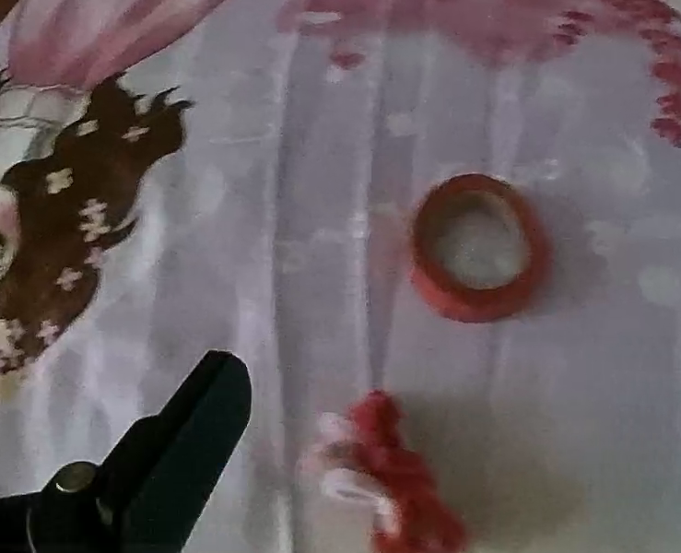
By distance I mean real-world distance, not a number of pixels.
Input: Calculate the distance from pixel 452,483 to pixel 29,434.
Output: approx. 16.5 centimetres
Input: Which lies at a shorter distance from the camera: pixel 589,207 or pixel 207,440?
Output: pixel 207,440
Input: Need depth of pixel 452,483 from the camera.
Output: approx. 18.5 centimetres
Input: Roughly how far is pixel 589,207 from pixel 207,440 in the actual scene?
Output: approx. 19.1 centimetres
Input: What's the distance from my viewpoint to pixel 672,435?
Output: approx. 18.2 centimetres
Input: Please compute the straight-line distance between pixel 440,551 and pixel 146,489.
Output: approx. 11.0 centimetres
